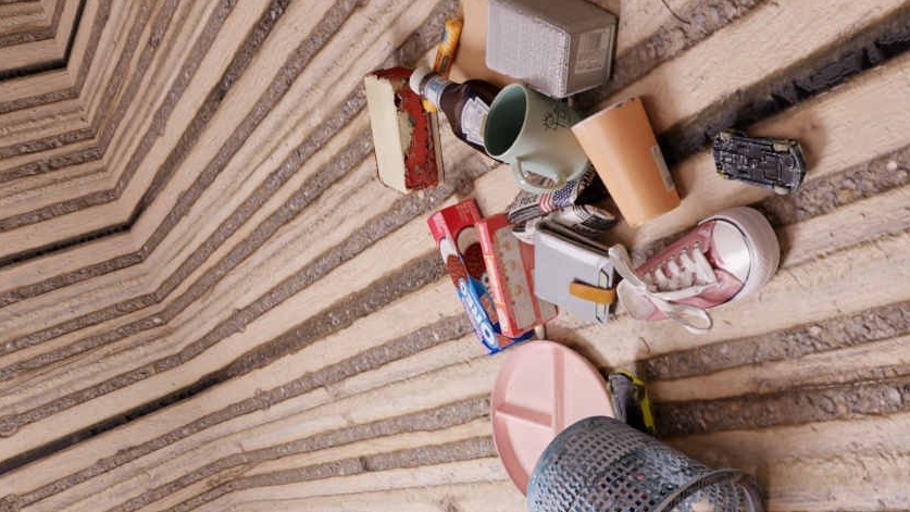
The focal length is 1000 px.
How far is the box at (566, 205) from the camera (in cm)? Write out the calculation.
Opposite edges: (512, 227), (607, 193)
Real span ≈ 11.8 cm
Span in pixels = √((607 − 512)² + (227 − 193)²) = 101 px
Depth = focal length × real span / span in pixels = 1000 × 11.8 / 101 = 116.8 cm
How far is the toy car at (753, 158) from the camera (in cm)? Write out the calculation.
Opposite edges: (712, 153), (807, 169)
Real span ≈ 8.8 cm
Span in pixels = √((807 − 712)² + (169 − 153)²) = 96 px
Depth = focal length × real span / span in pixels = 1000 × 8.8 / 96 = 91.7 cm
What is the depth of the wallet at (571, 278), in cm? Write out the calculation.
Opposite edges: (535, 223), (606, 322)
Real span ≈ 14.1 cm
Span in pixels = √((606 − 535)² + (322 − 223)²) = 122 px
Depth = focal length × real span / span in pixels = 1000 × 14.1 / 122 = 115.6 cm
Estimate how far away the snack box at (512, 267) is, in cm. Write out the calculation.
Opposite edges: (489, 217), (533, 329)
Real span ≈ 15.1 cm
Span in pixels = √((533 − 489)² + (329 − 217)²) = 120 px
Depth = focal length × real span / span in pixels = 1000 × 15.1 / 120 = 125.8 cm
